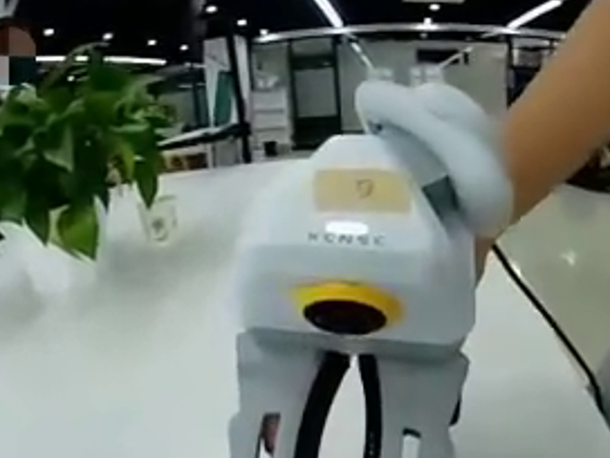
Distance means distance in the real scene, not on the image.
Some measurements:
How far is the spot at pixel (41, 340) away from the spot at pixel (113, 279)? 17.9 cm
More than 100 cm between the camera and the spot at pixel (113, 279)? no
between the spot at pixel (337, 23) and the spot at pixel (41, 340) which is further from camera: the spot at pixel (337, 23)
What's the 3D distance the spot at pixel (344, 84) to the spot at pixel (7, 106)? 535.0 cm
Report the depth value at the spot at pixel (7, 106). 57.3 cm
